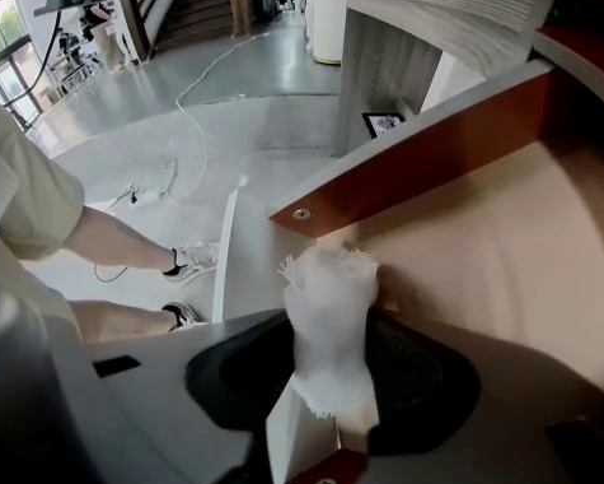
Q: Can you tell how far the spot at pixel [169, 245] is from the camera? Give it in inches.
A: 29.9 in.
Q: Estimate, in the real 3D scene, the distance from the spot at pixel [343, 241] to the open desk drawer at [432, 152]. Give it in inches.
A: 3.7 in.
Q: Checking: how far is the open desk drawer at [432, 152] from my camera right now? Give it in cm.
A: 7.8 cm.
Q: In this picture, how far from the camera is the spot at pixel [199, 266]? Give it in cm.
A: 64.1 cm.
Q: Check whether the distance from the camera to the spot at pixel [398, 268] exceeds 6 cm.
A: Yes.
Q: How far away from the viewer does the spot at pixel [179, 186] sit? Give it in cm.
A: 86.0 cm.
